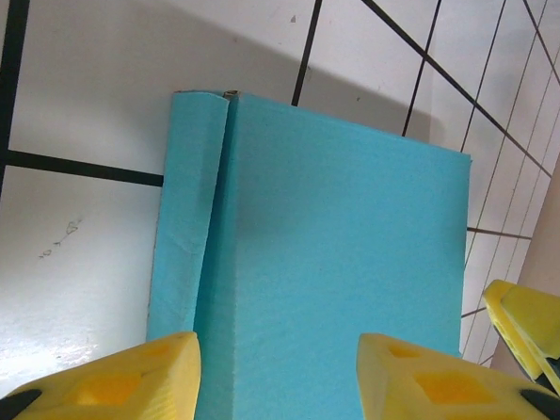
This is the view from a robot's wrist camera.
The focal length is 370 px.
What is the distance between the camera and the surface at (325, 268) (centimeters)? Reply in plain English.
14.3 centimetres from the camera.
The surface at (114, 338) is how far from the camera (centimeters)? Reply in plain English.
12.6 centimetres or so.
Camera distance of the surface at (329, 9) (centimeters)? Reply in plain English.
16.2 centimetres from the camera.
the depth at the surface at (554, 45) (centimeters)? Reply in plain English.
The depth is 41.7 centimetres.
Check whether the distance from the camera to the surface at (392, 261) exceeds 8 centimetres.
Yes
